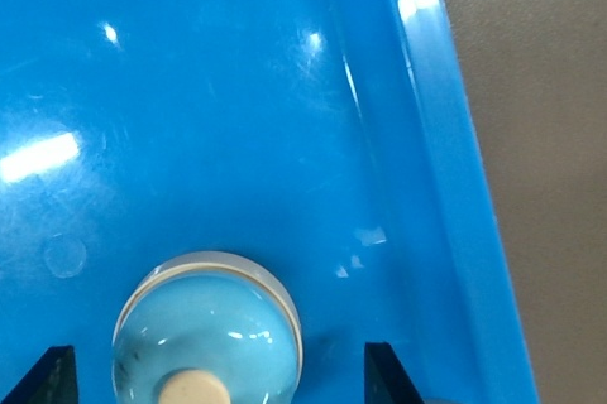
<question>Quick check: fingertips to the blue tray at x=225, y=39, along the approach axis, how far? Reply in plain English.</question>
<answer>1.2 centimetres in the pointing direction.</answer>
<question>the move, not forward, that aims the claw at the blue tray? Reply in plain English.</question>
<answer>0.2 centimetres to the right and 10.4 centimetres up.</answer>
